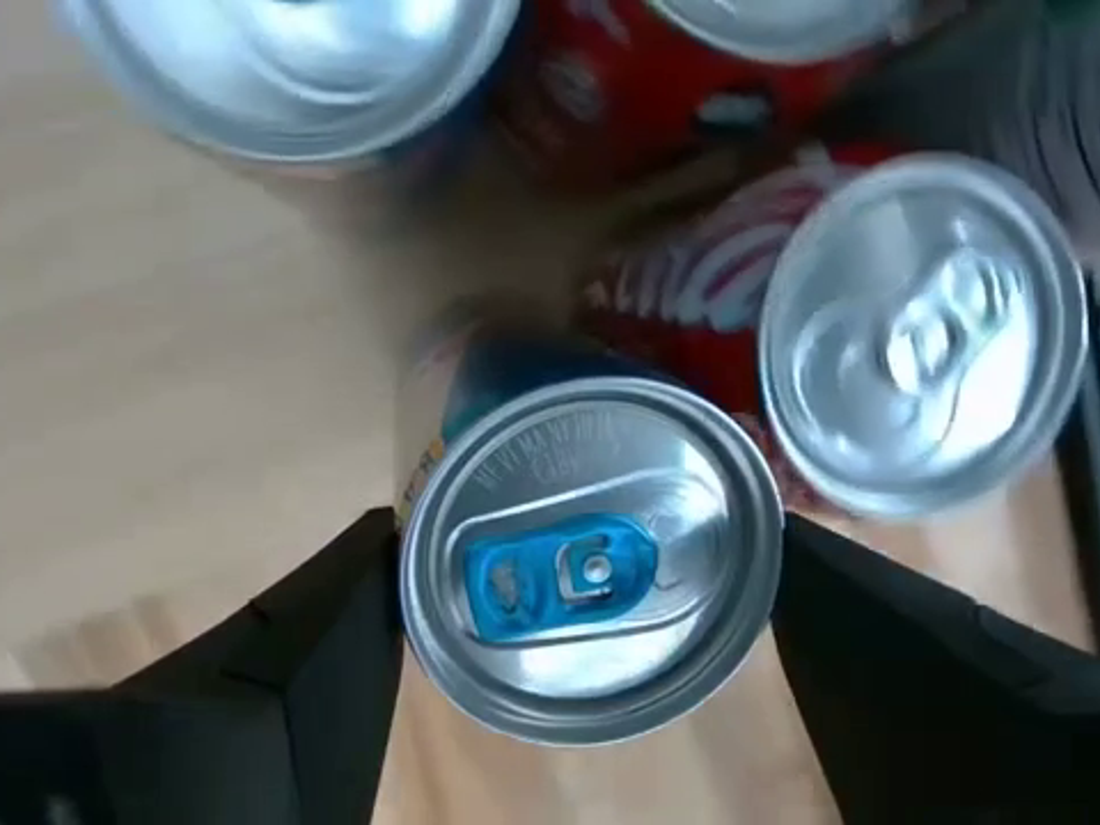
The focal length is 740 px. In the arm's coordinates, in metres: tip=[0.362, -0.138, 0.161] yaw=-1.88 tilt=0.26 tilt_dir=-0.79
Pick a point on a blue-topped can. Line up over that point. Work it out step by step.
Blue-topped can: at (587, 562)
Where the gripper would land: (605, 538)
Gap right in the picture ≈ -0.006 m
Gap up in the picture ≈ 0.001 m
Picture right, in the arm's axes = (cos(yaw), sin(yaw)) = (cos(-1.88), sin(-1.88)) = (-0.304, -0.953)
Picture up, in the arm's axes = (-sin(yaw), cos(yaw)) = (0.953, -0.304)
Move = gap right × picture right + gap up × picture up = -0.006 × (-0.304, -0.953) + 0.001 × (0.953, -0.304) = (0.003, 0.005) m
New position = tip + move = (0.362, -0.138) + (0.003, 0.005) = (0.365, -0.133) m
Length of the move = √(0.003² + 0.005²) = 0.006 m
Lined up before moving (within 0.02 m)? 0.006 < 0.02, so yes
